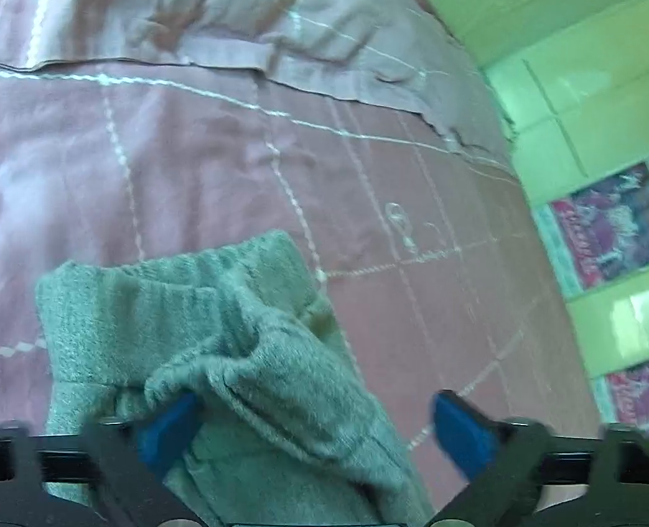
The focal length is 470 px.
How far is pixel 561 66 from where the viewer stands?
1665 mm

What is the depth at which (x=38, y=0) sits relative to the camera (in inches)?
8.19

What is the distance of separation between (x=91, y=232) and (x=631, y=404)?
7.017 feet

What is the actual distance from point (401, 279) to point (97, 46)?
0.333 m

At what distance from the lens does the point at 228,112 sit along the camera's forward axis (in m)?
0.332

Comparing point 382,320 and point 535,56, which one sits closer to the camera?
point 382,320

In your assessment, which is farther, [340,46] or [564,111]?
[564,111]

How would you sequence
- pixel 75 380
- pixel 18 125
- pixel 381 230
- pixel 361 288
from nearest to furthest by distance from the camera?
pixel 75 380 → pixel 18 125 → pixel 361 288 → pixel 381 230

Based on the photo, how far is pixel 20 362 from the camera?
14.9 cm

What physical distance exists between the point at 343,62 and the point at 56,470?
55.0cm

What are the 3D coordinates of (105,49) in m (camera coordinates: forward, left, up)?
(0.250, 0.136, 0.136)

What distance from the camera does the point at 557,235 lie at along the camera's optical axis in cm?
179.4

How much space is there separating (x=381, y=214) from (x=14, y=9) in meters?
0.376

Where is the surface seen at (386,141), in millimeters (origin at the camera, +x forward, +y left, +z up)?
(571, -78, 153)

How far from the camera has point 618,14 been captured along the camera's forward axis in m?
1.469

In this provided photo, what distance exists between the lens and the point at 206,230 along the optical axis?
0.853 feet

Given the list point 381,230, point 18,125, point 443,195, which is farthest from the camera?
point 443,195

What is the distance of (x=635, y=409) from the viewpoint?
164.3cm

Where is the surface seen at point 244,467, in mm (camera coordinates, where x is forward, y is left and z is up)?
(175, 32, -82)

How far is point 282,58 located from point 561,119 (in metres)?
1.677

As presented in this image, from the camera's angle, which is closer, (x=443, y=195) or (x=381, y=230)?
(x=381, y=230)

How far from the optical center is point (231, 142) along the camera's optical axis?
0.319 m

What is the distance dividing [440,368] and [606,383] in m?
1.741
